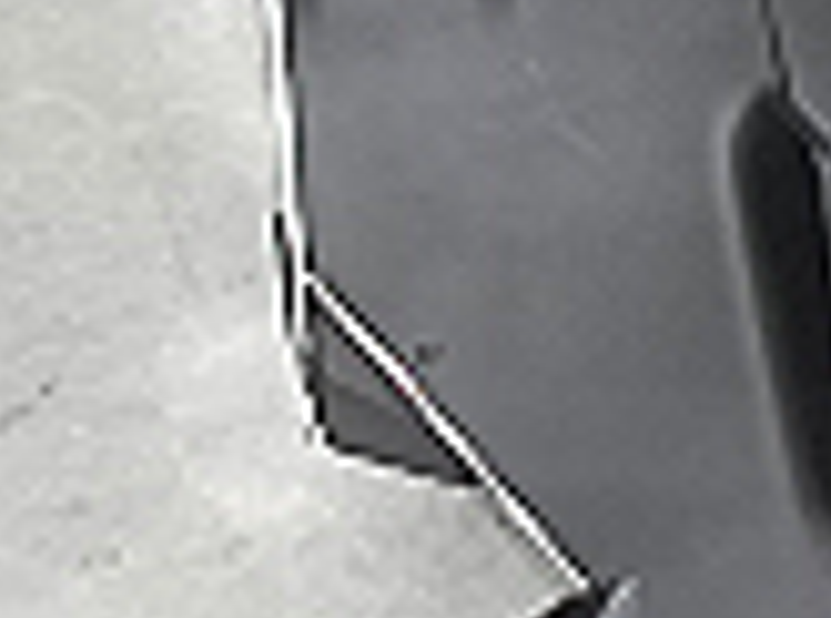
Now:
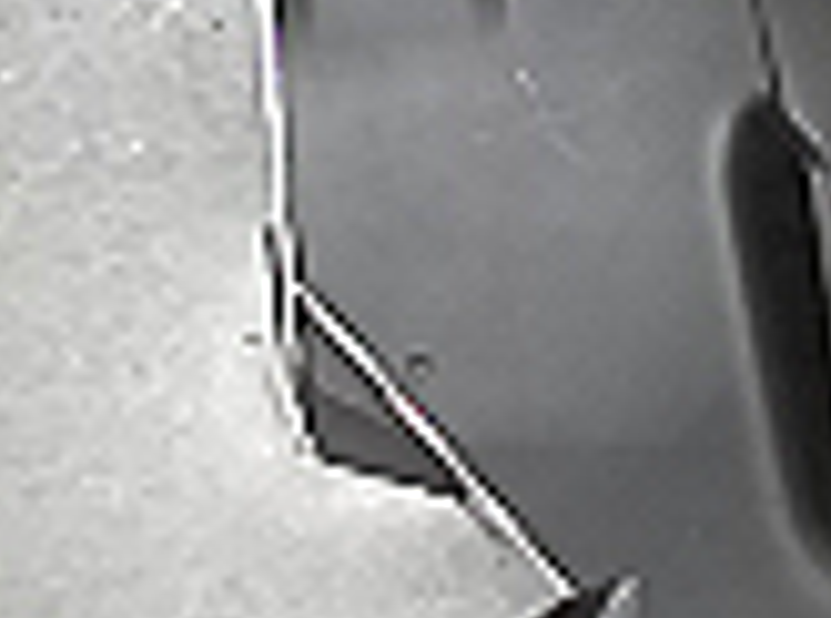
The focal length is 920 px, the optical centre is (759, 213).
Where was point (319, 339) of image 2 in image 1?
[329, 328]
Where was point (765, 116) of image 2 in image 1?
[774, 106]
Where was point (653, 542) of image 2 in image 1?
[662, 532]
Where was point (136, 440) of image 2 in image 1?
[148, 430]
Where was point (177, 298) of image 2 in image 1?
[187, 289]
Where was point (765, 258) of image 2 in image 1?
[774, 248]
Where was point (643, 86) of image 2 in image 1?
[652, 76]
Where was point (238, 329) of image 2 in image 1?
[247, 319]
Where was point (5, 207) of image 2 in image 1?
[15, 198]
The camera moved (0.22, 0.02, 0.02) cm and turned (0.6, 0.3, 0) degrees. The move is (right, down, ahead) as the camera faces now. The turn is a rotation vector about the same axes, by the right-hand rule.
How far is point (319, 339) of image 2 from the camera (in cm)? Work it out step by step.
Match in image 1: (329, 328)
Lens distortion: small
With the camera's turn undone = (329, 328) rotated by (-0.6, -0.3, 0) degrees = (323, 338)
Shift in x = 323 - 319 = 4 px, too small to triangulate
Depth by eye ≈ 38.7 cm
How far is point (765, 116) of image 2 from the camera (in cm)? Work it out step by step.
Match in image 1: (774, 106)
Lens distortion: small
With the camera's turn undone = (774, 106) rotated by (-0.6, -0.3, 0) degrees = (769, 116)
Shift in x = 769 - 765 = 4 px, too small to triangulate
Depth by eye ≈ 44.4 cm
